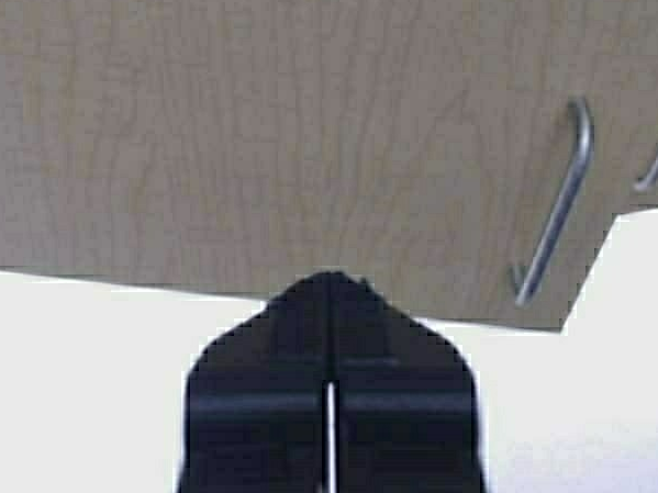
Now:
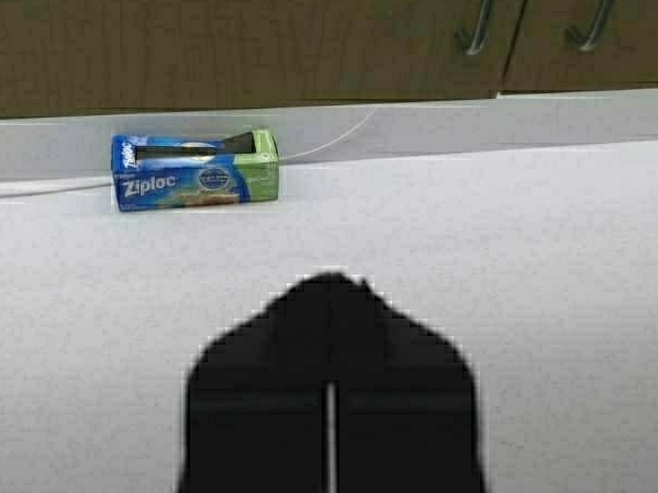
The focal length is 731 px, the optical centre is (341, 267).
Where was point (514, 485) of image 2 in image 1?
out of view
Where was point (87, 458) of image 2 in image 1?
out of view
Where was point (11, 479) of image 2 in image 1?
out of view
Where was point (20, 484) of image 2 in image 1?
out of view
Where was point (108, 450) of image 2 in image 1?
out of view
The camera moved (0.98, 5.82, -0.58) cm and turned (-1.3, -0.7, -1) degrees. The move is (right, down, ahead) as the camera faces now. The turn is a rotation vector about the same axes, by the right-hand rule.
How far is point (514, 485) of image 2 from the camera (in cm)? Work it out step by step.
In image 1: out of view, so can't triangulate
Depth: about 61.5 cm
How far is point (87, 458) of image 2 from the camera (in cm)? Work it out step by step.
In image 1: out of view, so can't triangulate
Depth: about 61.0 cm
